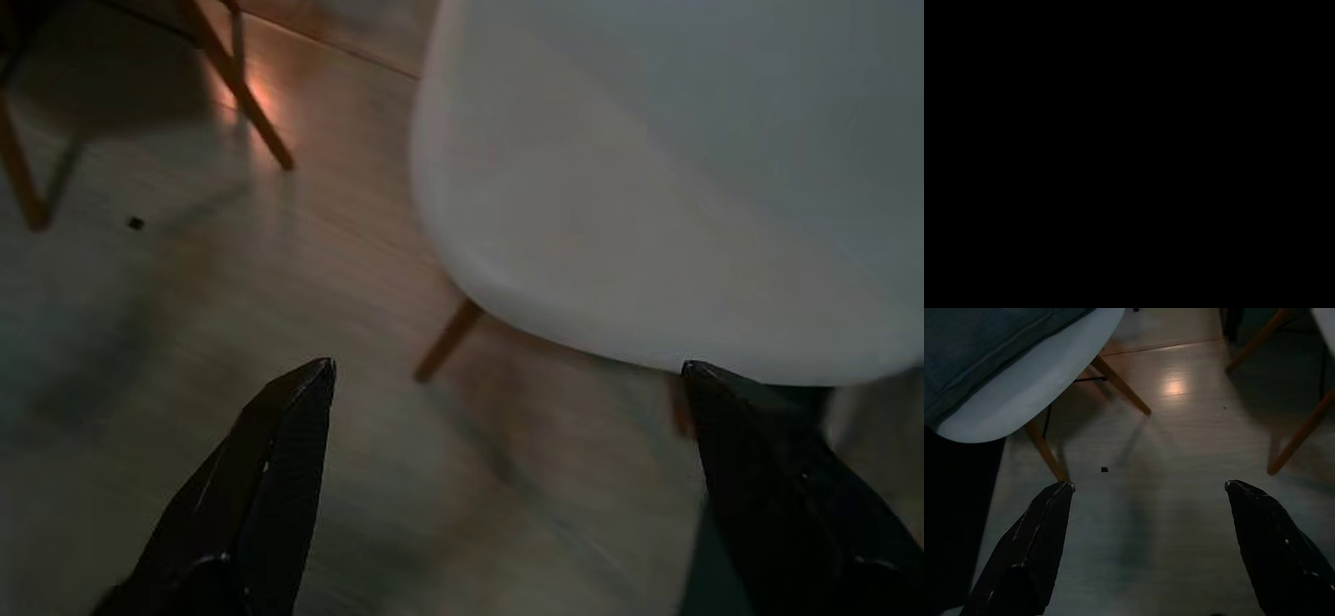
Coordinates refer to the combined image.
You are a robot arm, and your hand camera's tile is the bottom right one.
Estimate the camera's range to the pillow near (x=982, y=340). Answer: 0.389 m
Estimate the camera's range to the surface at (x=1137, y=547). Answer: 0.786 m
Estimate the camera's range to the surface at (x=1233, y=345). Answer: 0.895 m
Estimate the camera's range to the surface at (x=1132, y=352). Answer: 0.983 m
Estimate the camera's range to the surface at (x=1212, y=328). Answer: 0.944 m
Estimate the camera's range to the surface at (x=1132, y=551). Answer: 0.785 m
